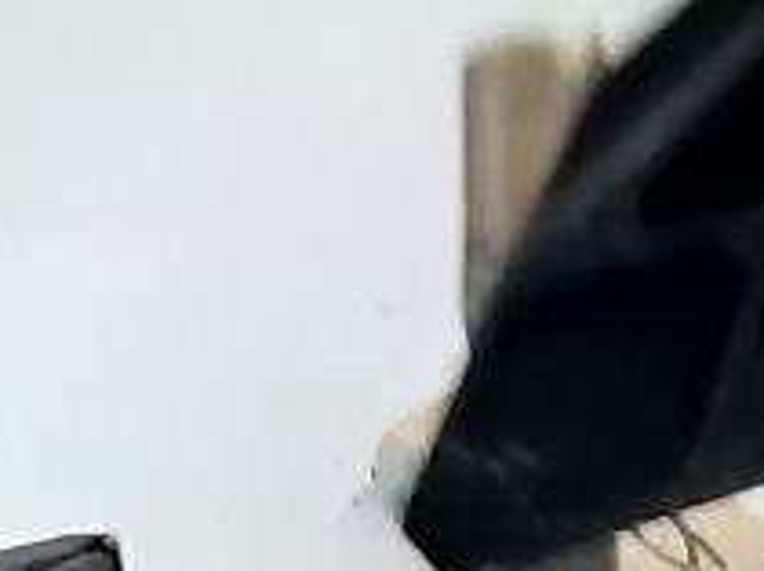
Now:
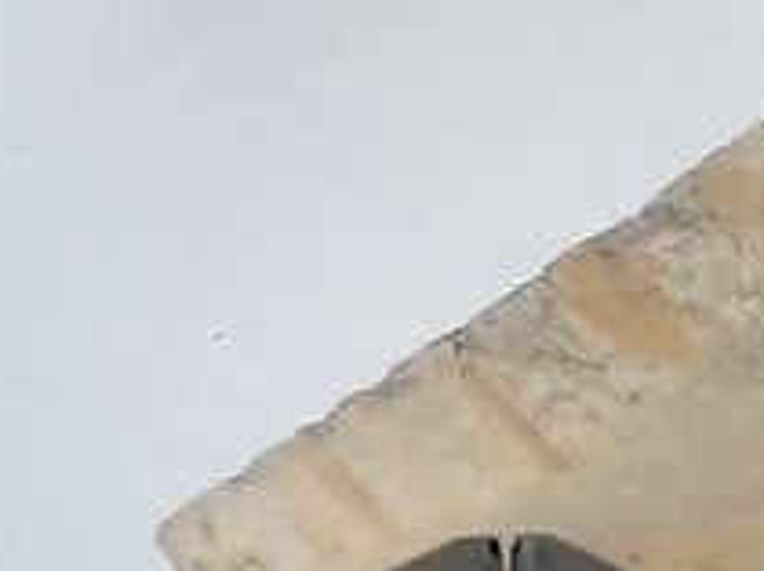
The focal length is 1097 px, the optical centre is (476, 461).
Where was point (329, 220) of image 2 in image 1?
out of view
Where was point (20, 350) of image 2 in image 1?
out of view
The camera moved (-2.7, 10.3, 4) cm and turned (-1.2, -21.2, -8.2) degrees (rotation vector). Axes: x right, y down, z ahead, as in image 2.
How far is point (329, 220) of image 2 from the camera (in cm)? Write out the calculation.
In image 1: out of view, so can't triangulate
Estimated depth ≈ 20.6 cm
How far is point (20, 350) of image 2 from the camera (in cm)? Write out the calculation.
In image 1: out of view, so can't triangulate
Estimated depth ≈ 19.5 cm
